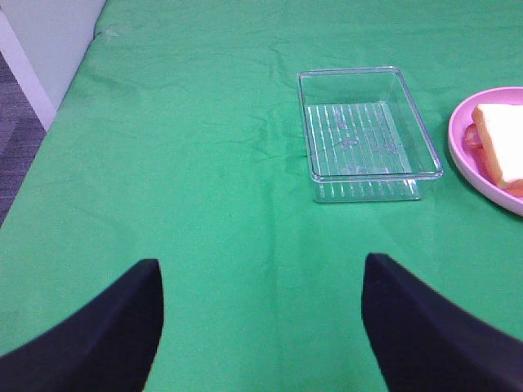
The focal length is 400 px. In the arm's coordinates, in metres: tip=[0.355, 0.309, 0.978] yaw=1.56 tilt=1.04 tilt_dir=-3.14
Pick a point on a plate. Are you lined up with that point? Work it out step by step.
Plate: at (469, 165)
Going straight down, the gripper lands: below the picture
Offset right in the picture ≈ 0.245 m
Offset up in the picture ≈ 0.259 m
Picture right, in the arm's axes = (cos(yaw), sin(yaw)) = (cos(1.56), sin(1.56)) = (0.011, 1.000)
Picture up, in the arm's axes = (-sin(yaw), cos(yaw)) = (-1.000, 0.011)
Move = offset right * picture right + offset up * picture up = 0.245 * (0.011, 1.000) + 0.259 * (-1.000, 0.011) = (-0.256, 0.248) m
Goal = tip + move = (0.355, 0.309) + (-0.256, 0.248) = (0.099, 0.557) m
Distance to move = sqrt((-0.256)^2 + 0.248^2) = 0.356 m
Lined up (within 0.02 m)? 0.356 >= 0.02, so no
